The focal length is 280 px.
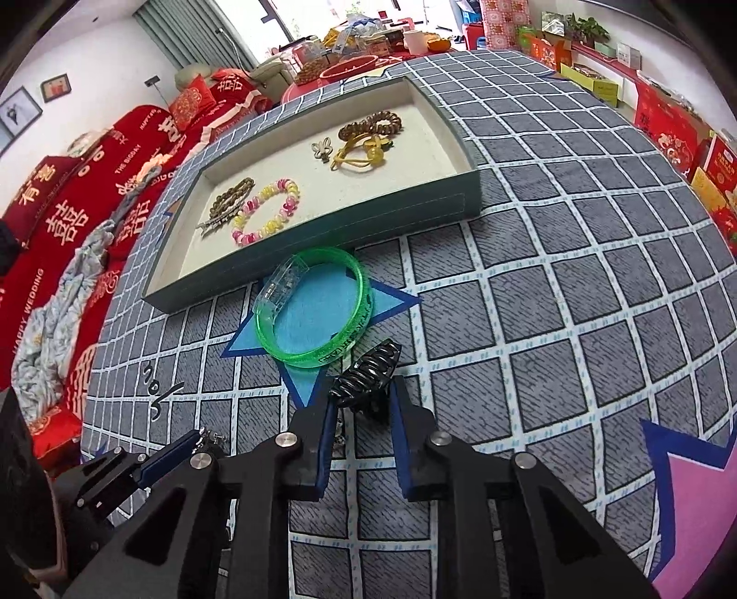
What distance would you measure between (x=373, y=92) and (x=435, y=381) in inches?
11.76

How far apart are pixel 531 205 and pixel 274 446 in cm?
18.7

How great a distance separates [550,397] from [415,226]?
4.77 inches

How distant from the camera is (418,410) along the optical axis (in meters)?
0.095

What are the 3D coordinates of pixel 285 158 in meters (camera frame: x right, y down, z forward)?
(-0.083, -0.174, 0.273)

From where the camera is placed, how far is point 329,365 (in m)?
0.151

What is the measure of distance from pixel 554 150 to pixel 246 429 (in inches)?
11.84

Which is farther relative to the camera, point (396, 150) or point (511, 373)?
point (396, 150)

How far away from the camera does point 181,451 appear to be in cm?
13.5

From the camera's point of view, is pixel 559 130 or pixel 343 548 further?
pixel 559 130

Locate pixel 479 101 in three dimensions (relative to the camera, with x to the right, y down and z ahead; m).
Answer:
(0.127, -0.228, 0.218)

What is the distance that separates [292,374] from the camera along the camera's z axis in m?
0.157

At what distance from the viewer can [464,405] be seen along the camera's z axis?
0.384 ft

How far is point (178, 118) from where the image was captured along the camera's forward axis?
1446 millimetres

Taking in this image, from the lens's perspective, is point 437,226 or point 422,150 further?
point 422,150

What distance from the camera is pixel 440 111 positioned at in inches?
6.61

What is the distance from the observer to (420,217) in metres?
0.157
